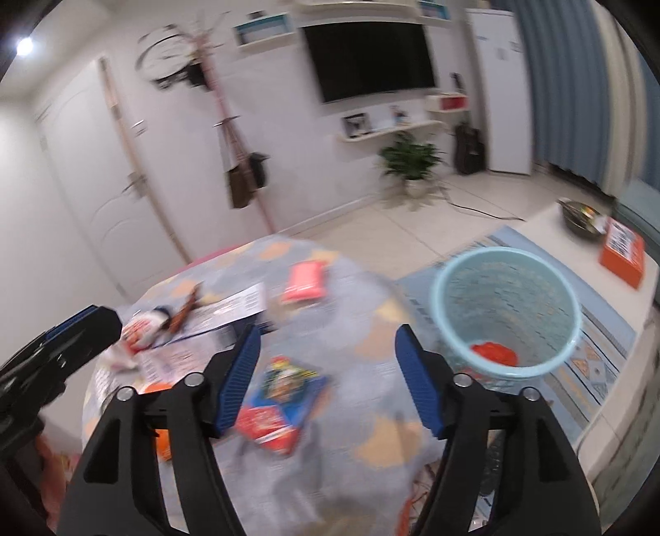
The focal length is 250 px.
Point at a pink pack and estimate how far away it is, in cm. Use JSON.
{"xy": [305, 283], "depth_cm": 31.1}
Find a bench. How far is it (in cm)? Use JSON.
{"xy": [371, 313], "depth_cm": 27.4}
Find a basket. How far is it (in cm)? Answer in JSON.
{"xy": [505, 317], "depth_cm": 44.6}
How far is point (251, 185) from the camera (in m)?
1.41
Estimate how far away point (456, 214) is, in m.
1.64
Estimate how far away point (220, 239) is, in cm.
178.0
